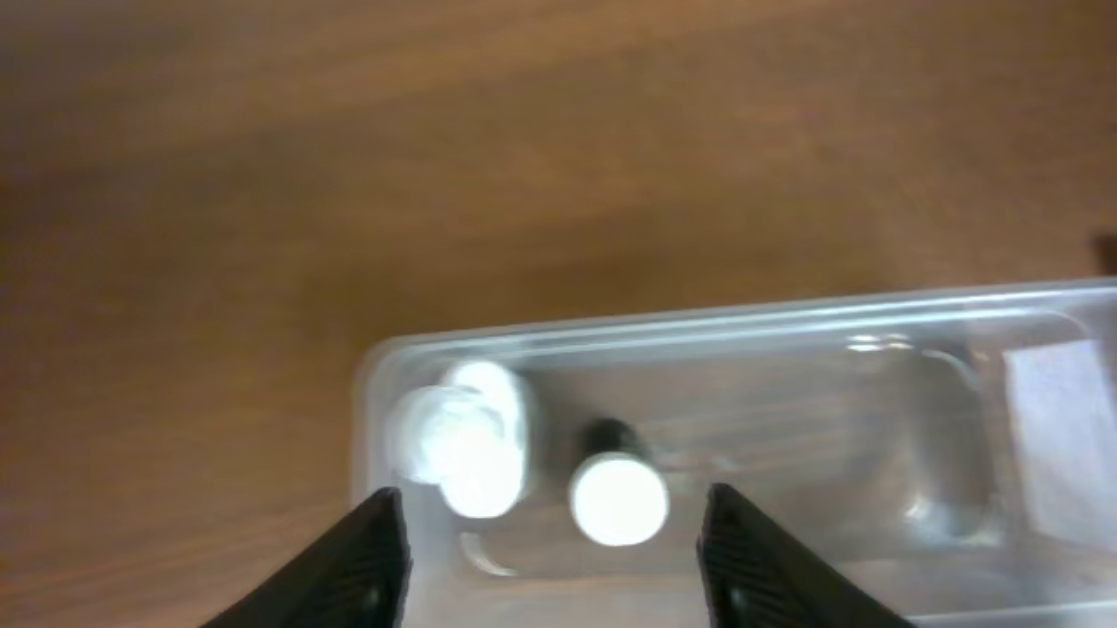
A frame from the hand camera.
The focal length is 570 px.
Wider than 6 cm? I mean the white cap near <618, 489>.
No.
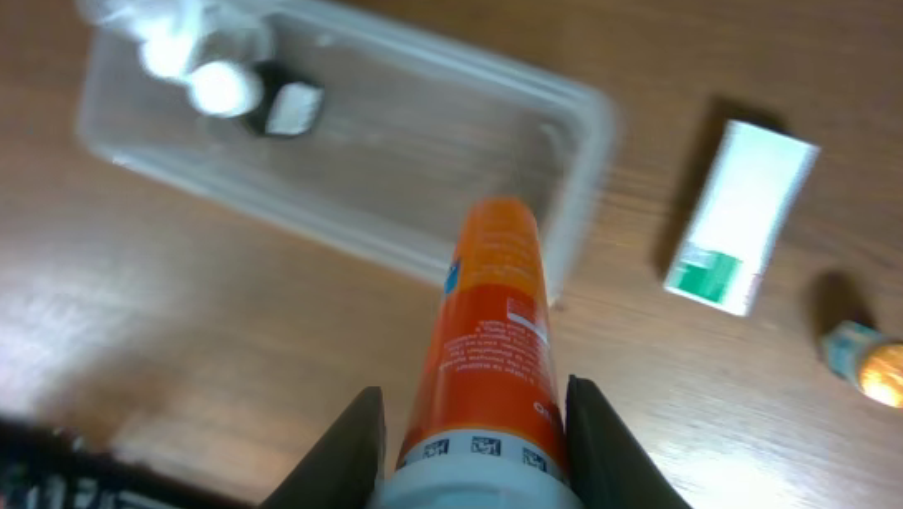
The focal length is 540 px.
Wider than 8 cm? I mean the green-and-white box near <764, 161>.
No.
